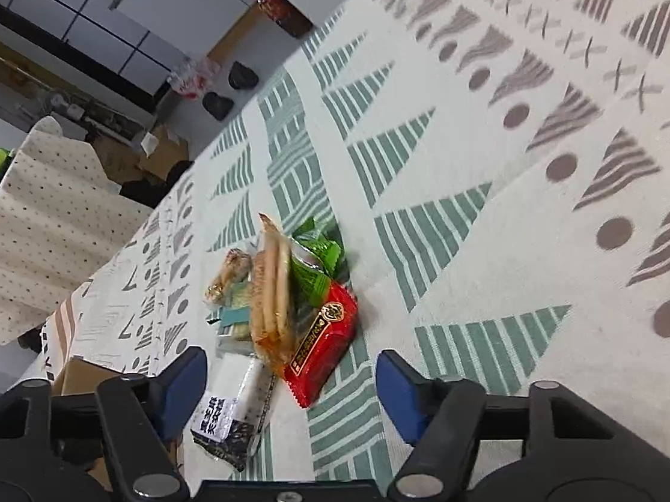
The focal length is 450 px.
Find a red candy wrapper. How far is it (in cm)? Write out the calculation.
Position in the image: (331, 331)
Edge pixels: (303, 336), (341, 357)
Span in the image = √((341 − 303)² + (357 − 336)²) = 43 px
Physical span ≈ 2.4 cm
Distance from the camera = focal length × physical span / span in the image = 450 × 2.4 / 43 = 25.1 cm
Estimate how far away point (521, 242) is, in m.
0.189
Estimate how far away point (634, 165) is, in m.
0.153
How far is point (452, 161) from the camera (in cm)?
24.5
